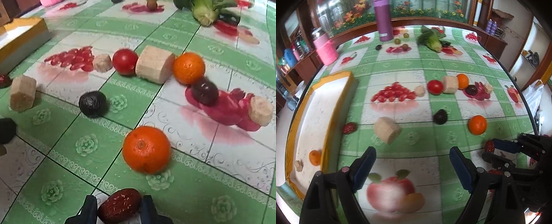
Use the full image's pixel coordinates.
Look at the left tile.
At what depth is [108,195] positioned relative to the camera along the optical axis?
0.13 m

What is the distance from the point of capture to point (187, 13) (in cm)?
33.5

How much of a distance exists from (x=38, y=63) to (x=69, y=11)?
21.7cm

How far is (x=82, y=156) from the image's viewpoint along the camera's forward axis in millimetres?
153

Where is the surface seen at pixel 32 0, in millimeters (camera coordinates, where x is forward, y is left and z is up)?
(1260, 834, 1023)

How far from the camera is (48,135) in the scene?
0.553 ft

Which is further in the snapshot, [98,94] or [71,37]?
[71,37]

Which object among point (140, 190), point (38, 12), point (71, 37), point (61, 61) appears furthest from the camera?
point (38, 12)

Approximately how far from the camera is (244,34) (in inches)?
11.37

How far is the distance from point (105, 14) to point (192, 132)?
0.30m

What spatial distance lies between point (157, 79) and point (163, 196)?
0.11 meters

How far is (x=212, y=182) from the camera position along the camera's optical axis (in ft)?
0.44

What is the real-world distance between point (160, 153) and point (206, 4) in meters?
0.29

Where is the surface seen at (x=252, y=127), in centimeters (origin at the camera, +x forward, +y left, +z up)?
(16.6, -11.5, -1.0)

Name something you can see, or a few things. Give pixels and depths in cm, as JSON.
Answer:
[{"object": "date", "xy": [120, 206], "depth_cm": 10.8}]

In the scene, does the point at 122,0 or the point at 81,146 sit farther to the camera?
the point at 122,0

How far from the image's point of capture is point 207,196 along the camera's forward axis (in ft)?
0.42

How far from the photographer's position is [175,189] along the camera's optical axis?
0.435ft
